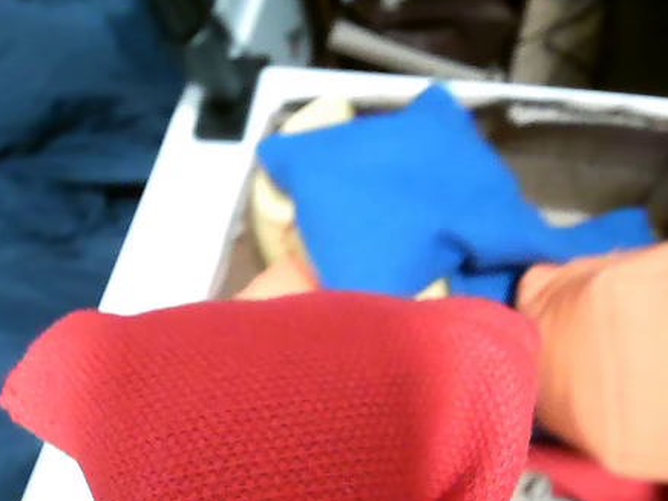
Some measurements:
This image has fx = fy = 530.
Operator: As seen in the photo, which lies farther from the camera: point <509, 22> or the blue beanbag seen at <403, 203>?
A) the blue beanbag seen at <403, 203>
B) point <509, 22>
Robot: B
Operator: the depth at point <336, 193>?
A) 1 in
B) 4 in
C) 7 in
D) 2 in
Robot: C
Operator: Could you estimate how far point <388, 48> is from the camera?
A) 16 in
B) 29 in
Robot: B
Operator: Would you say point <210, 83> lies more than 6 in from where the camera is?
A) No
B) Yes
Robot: B
